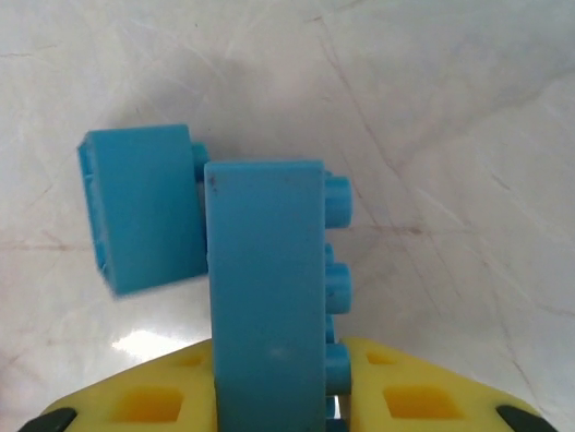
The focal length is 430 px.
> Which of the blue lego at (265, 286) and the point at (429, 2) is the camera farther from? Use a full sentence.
In this photo, of the blue lego at (265, 286) and the point at (429, 2), the more distant one is the point at (429, 2).
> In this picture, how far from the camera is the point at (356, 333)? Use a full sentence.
The point at (356, 333) has a depth from the camera of 11.5 centimetres.
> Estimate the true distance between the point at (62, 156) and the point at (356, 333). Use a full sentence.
The point at (62, 156) and the point at (356, 333) are 9.3 centimetres apart.
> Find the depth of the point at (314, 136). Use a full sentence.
The distance between the lens and the point at (314, 136) is 10.8 centimetres.
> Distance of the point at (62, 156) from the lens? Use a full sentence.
The estimated depth of the point at (62, 156) from the camera is 11.5 centimetres.
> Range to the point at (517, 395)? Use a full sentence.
The distance between the lens and the point at (517, 395) is 11.4 centimetres.
